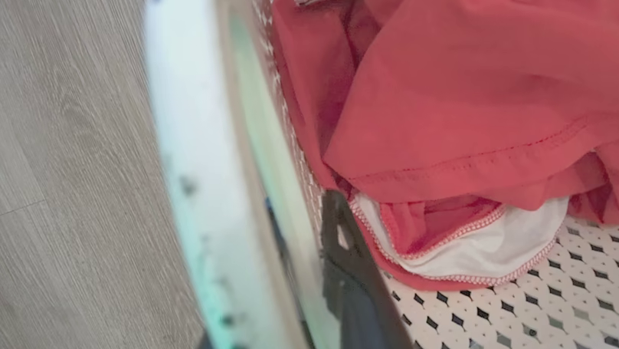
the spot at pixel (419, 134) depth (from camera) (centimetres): 14.0
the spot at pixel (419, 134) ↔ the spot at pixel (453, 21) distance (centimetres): 4.5
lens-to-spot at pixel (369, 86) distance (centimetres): 13.3
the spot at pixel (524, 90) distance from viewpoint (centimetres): 12.7
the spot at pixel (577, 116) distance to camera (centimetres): 13.4
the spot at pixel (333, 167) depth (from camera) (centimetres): 15.7
